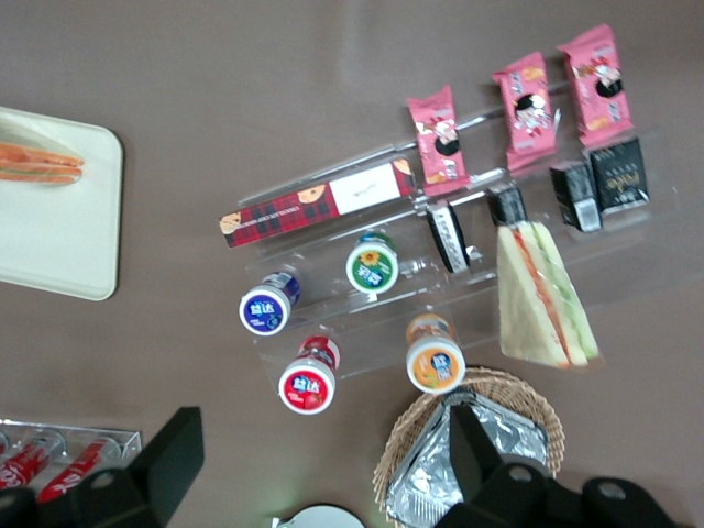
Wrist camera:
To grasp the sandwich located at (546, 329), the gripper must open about 7.5cm.
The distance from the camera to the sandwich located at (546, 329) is 37.8cm.
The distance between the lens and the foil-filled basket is 61.3cm.
